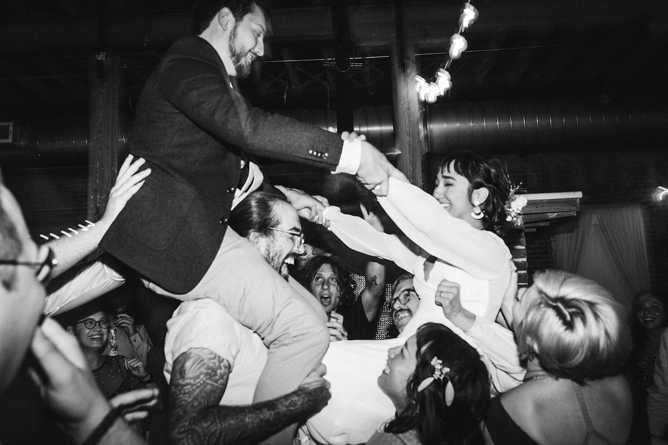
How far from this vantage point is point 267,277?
157cm

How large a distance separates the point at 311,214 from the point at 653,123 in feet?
20.1

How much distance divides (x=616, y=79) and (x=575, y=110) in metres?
0.83

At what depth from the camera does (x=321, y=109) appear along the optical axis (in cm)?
682

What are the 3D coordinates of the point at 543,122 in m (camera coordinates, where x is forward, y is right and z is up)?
(6.40, 2.86, 1.38)

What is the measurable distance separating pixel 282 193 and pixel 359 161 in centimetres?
64

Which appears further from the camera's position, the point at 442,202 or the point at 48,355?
the point at 442,202

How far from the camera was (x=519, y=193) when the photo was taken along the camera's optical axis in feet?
23.6

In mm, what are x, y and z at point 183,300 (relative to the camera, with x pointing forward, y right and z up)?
(1674, -538, -280)

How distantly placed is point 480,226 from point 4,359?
6.81ft

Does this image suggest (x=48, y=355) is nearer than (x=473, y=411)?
Yes

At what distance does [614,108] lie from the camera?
640 centimetres

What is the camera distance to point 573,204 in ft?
15.1

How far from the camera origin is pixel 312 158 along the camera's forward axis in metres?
1.51

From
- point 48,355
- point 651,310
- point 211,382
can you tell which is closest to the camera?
point 48,355

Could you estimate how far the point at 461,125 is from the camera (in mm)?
6367

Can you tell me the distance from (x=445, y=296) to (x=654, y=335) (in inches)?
186

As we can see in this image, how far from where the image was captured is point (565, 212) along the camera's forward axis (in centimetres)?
467

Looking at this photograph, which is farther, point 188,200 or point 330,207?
point 330,207

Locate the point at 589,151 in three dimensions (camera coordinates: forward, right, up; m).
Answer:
(8.76, 4.79, 1.34)

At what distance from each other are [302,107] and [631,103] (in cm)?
471

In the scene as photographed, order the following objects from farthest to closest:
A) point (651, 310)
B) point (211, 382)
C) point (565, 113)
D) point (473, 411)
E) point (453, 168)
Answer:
1. point (565, 113)
2. point (651, 310)
3. point (453, 168)
4. point (473, 411)
5. point (211, 382)

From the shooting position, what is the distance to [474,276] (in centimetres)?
209
